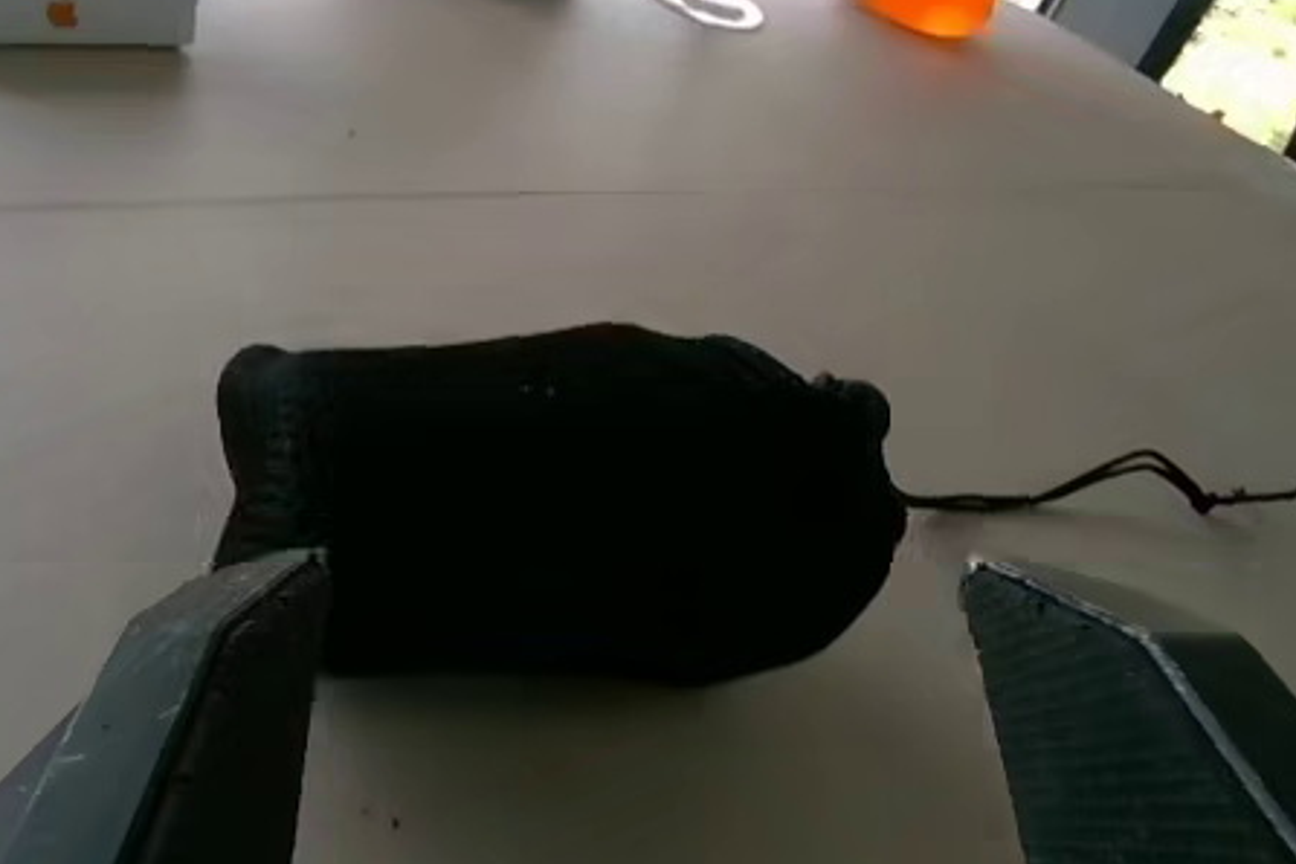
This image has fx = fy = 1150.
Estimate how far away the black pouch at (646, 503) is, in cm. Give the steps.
Actual size ≈ 13.3 cm
Edge pixels: (237, 497), (904, 508)
Size in pixels = √((904 - 237)² + (508 - 497)²) = 667 px
Depth = focal length × actual size / size in pixels = 1150 × 13.3 / 667 = 22.9 cm
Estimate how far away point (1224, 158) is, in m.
0.706
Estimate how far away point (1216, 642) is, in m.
0.075
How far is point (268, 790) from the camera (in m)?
0.081
